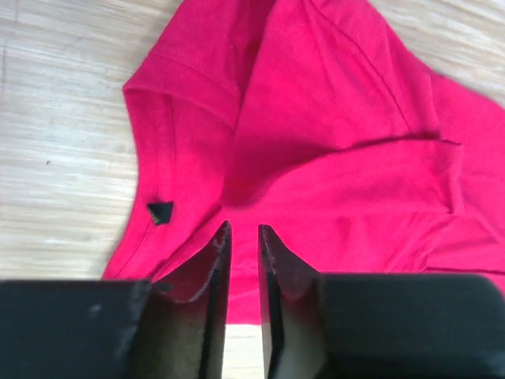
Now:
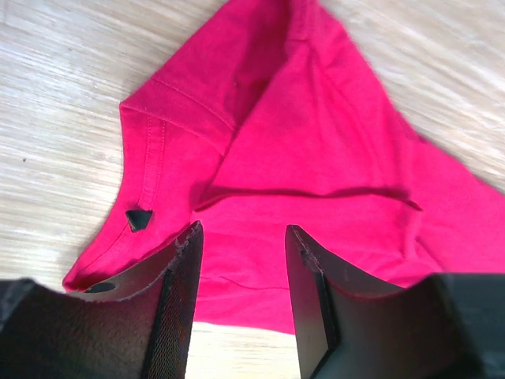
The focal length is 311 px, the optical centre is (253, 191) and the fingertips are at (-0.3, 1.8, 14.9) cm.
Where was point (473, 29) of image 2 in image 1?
out of view
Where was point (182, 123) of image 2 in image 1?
[186, 95]
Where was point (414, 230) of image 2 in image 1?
[459, 171]
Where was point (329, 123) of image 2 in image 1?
[335, 69]
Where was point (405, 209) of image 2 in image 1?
[442, 148]
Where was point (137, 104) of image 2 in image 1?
[139, 82]
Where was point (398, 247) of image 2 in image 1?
[442, 201]
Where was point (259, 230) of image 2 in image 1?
[287, 204]
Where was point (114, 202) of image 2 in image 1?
[135, 197]
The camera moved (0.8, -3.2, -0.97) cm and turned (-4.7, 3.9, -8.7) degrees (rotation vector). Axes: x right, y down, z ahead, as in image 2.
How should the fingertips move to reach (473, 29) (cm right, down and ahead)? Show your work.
In image 1: out of view, so can't triangulate
Depth: about 17.4 cm
Right of the camera: about 12.5 cm
Down from the camera: about -9.2 cm
Offset = (right, down, depth) - fingertips = (12.5, -9.2, 17.4) - (-0.3, 1.8, 14.9) = (12.8, -11.0, 2.5) cm
Is that point where the fingertips would close? no
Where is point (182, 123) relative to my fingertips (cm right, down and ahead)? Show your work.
In image 1: (186, 95)
Lens distortion: small
Without the rotation = (186, 95) rotated by (4.7, -3.9, 8.7) degrees = (179, 53)
Disparity in y = 53 - 123 = -70 px
Pixels from centre = 53 - 191 = -138 px
Depth = (focal length * move down - pixels from centre * move ahead) / disparity = (311 * (-3.2) - (-138) * (-0.97)) / (-70) = (-995.2 - 133.86) / (-70) = -1129.06 / (-70) = 16.1 cm
Right of the camera = (x - centre x) * depth / focal length = (182 - 253) * 16.1 / 311 = -3.7 cm
Down from the camera = (y - centre y) * depth / focal length = (123 - 191) * 16.1 / 311 = -3.5 cm
Offset = (right, down, depth) - fingertips = (-3.7, -3.5, 16.1) - (-0.3, 1.8, 14.9) = (-3.4, -5.3, 1.2) cm
Is that point where the fingertips would close? no
